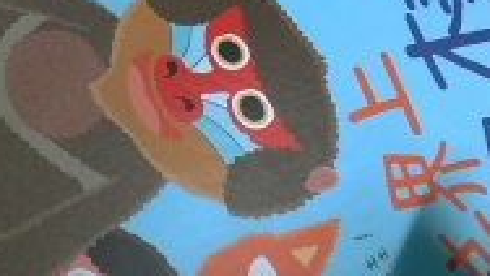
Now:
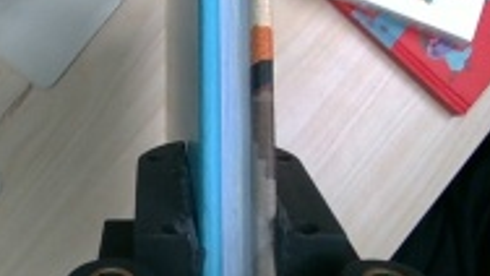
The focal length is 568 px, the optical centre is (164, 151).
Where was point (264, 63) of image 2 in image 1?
moved
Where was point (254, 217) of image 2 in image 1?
moved
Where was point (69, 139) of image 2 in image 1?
out of view
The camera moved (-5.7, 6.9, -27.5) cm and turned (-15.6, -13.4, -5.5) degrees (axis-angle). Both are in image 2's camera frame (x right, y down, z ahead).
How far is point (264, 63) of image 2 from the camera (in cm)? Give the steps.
Match in image 1: it moved, so can't triangulate
Depth by eye ~ 8.1 cm
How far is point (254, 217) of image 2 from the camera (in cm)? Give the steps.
Match in image 1: it moved, so can't triangulate
Depth by eye ~ 7.8 cm
